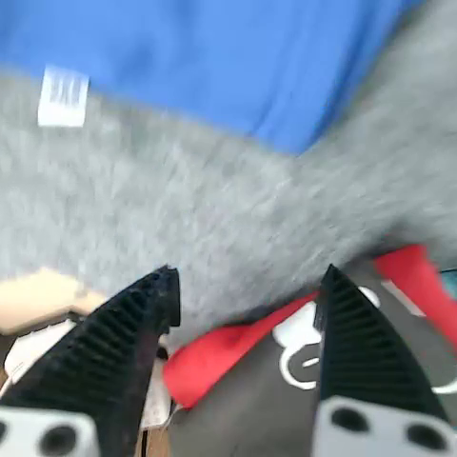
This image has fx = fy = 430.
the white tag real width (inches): 0.7
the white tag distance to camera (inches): 6.8
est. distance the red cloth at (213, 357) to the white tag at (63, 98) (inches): 5.4
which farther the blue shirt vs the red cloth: red cloth
